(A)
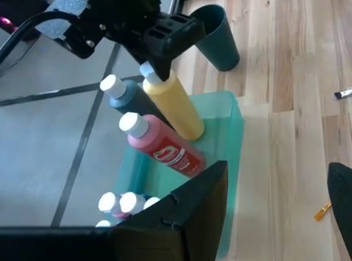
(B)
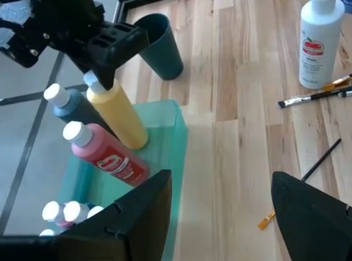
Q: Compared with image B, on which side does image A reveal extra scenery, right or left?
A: Left
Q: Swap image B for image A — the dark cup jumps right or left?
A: Right
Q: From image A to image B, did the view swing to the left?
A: No
